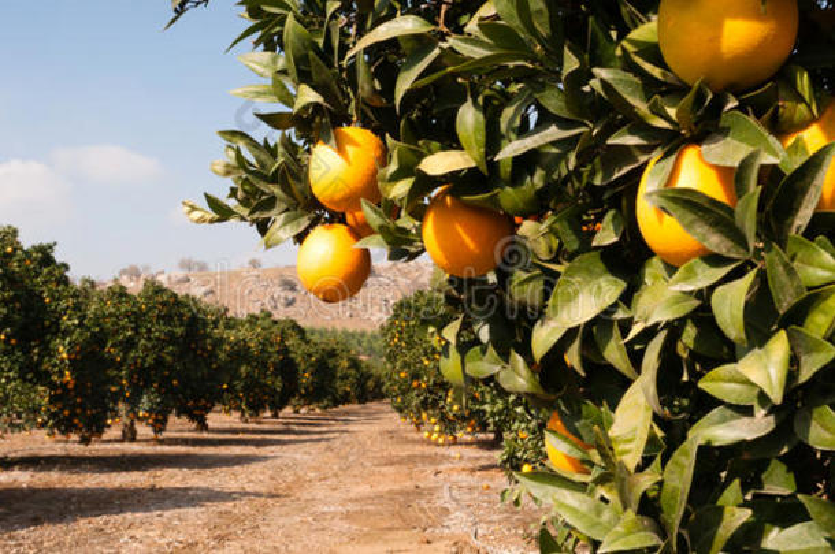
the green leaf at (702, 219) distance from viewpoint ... 0.63m
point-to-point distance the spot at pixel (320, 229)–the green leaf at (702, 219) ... 0.29m
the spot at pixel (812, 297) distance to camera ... 0.63m
